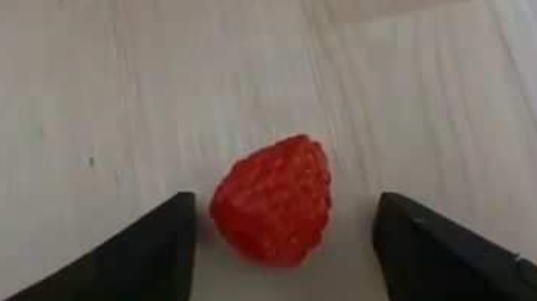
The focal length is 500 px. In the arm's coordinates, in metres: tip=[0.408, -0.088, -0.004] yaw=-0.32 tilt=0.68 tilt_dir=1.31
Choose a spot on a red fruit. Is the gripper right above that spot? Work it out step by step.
Red fruit: at (271, 202)
Where the gripper would land: (289, 218)
Gap right in the picture ~ -0.003 m
Gap up in the picture ~ 0.000 m
Picture right, in the arm's axes = (cos(yaw), sin(yaw)) = (cos(-0.32), sin(-0.32)) = (0.949, -0.315)
Picture up, in the arm's axes = (-sin(yaw), cos(yaw)) = (0.315, 0.949)
Move = gap right * picture right + gap up * picture up = -0.003 * (0.949, -0.315) + 0.000 * (0.315, 0.949) = (-0.003, 0.001) m
Target = tip + move = (0.408, -0.088) + (-0.003, 0.001) = (0.405, -0.087) m
Length of the move = sqrt((-0.003)**2 + 0.001**2) = 0.003 m
Lined up (within 0.02 m)? 0.003 < 0.02, so yes
